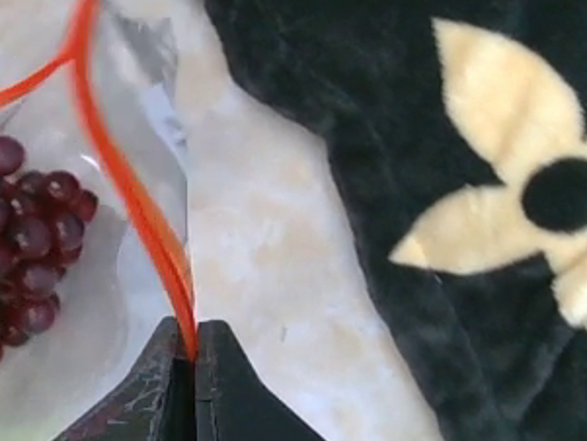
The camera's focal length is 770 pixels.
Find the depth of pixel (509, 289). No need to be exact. 34 cm.
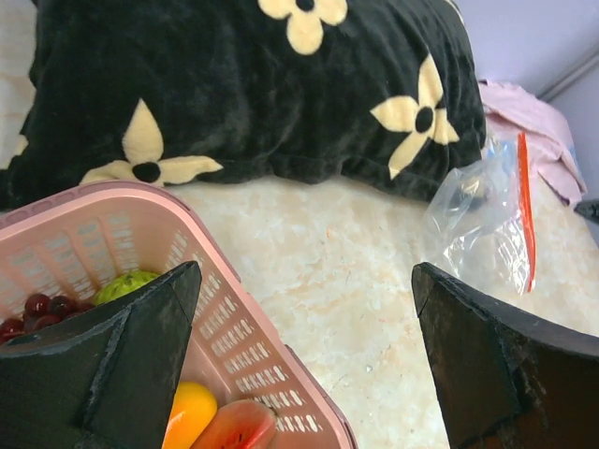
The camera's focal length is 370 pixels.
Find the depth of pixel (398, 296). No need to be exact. 52 cm.
